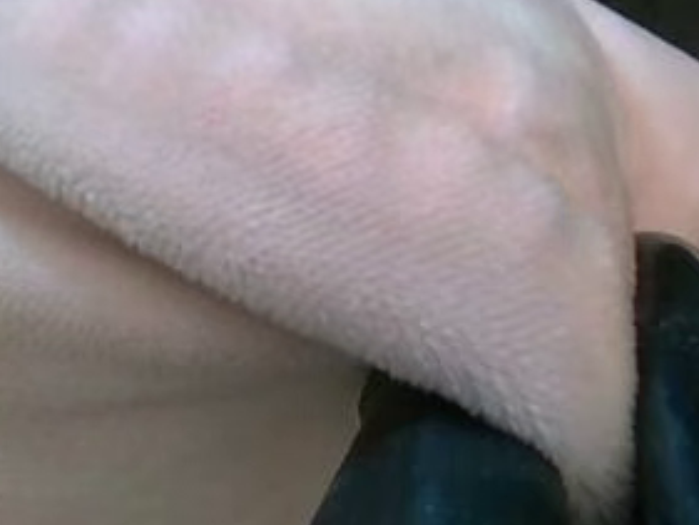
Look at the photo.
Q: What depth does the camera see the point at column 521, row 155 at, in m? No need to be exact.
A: 0.07 m
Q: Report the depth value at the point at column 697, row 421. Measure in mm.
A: 60 mm
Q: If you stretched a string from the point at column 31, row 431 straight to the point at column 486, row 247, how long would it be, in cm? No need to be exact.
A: 5 cm
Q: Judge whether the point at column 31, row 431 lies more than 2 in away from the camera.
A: Yes
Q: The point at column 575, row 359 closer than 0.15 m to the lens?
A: Yes
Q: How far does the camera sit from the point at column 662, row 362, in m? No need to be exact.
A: 0.06 m
